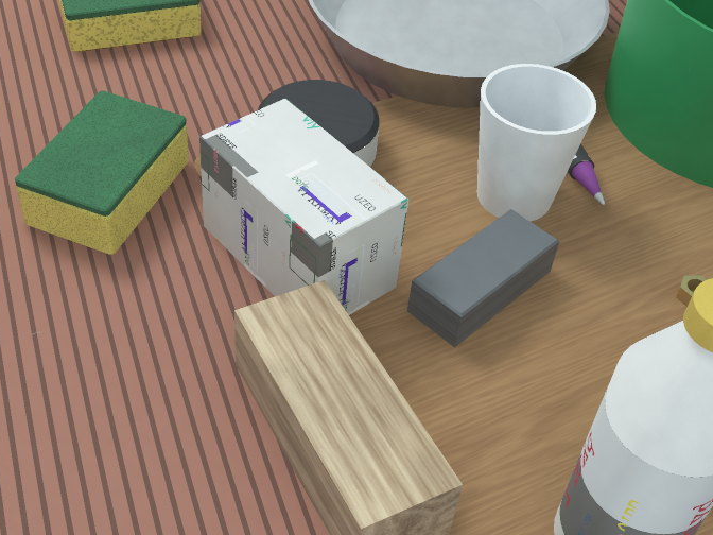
(1) How much distance lies between the block at 342,418 and the cup at 523,154, point to point?
a: 424mm
b: 224mm
c: 119mm
d: 802mm
Solution: b
(2) How much distance lies between the box at 301,206 and the bottle at 672,421, point to point?
a: 142mm
b: 244mm
Solution: b
(3) How much distance lies between point 551,472 and point 423,99, point to point?
a: 836mm
b: 520mm
c: 1343mm
d: 324mm
Solution: d
(4) How much distance lies between point 317,274 and point 429,401, point to point?
a: 61mm
b: 97mm
Solution: b
(5) How much distance lies between point 322,113 and point 376,262, point to point?
a: 146mm
b: 274mm
Solution: a
(6) closest to cam between the box at 301,206 and point 322,113?
a: the box at 301,206
b: point 322,113
Solution: a
(7) Is the cup at 523,154 nearer the camera than the block at 342,418, or is it the reverse?
a: the cup
b: the block
Solution: b
